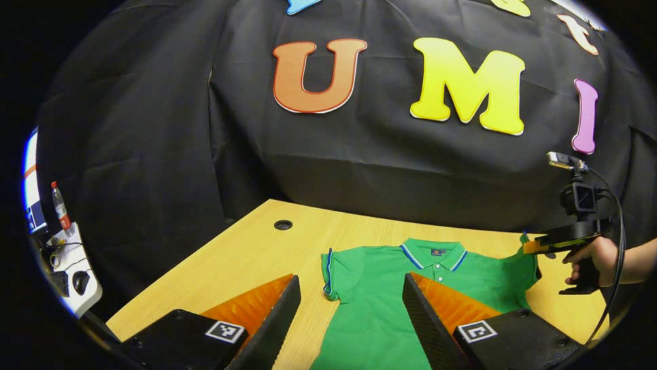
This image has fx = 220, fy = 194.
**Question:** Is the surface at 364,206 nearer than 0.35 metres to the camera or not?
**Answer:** no

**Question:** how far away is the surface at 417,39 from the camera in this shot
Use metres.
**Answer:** Roughly 0.446 metres from the viewpoint.

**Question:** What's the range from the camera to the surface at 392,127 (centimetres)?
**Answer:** That's 55.3 centimetres.

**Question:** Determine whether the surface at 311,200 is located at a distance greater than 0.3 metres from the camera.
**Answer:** yes

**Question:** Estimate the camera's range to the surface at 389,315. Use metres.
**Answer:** Looks like 0.272 metres.

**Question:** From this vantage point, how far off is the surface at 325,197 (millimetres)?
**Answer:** 685 millimetres from the camera.

